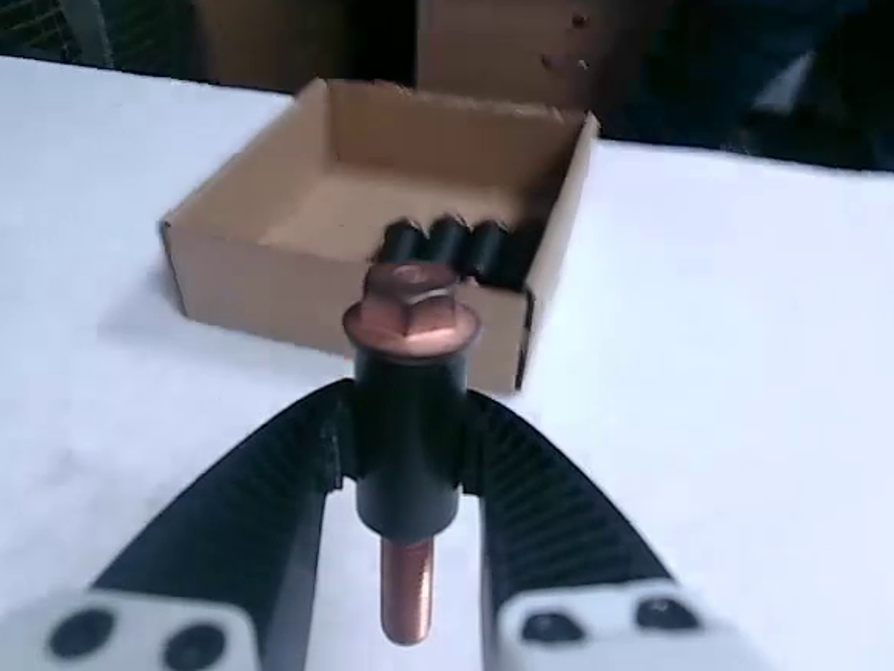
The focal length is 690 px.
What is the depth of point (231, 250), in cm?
28.5
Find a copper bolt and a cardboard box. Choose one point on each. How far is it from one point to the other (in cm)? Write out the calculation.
Copper bolt: at (406, 563), depth: about 14.1 cm
Cardboard box: at (289, 281), depth: about 28.7 cm
Difference across the image: about 8.1 cm
Depth difference = 28.7 - 14.1 = 14.6 cm
Straight-line distance = sqrt(difference across the image^2 + depth difference^2) = sqrt(8.1^2 + 14.6^2) = 16.7 cm
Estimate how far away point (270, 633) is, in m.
0.08
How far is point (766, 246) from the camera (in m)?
0.38
